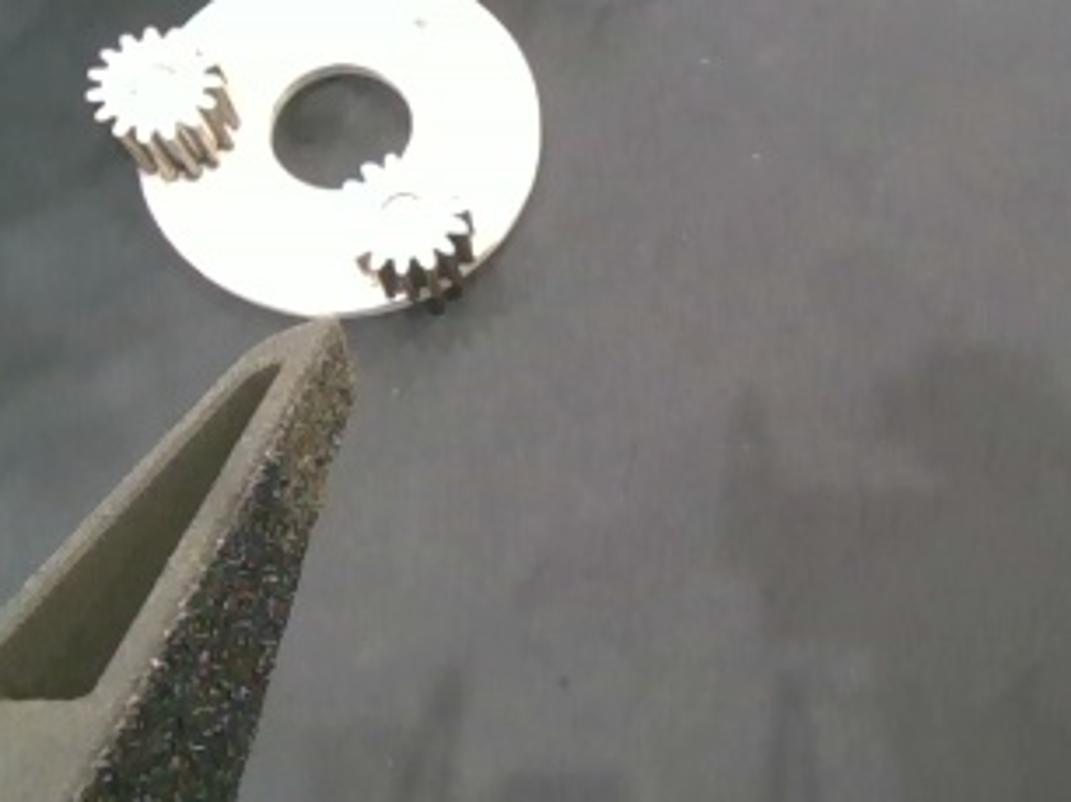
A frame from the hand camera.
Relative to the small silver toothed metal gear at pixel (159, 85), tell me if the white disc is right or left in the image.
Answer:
right
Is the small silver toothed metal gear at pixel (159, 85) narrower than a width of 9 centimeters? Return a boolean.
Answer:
true
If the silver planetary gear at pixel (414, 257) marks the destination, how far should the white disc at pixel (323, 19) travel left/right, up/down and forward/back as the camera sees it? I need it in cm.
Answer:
right: 4.4 centimeters, down: 9.1 centimeters, back: 4.5 centimeters
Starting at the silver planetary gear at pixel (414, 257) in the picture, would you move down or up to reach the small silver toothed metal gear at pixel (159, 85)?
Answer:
up
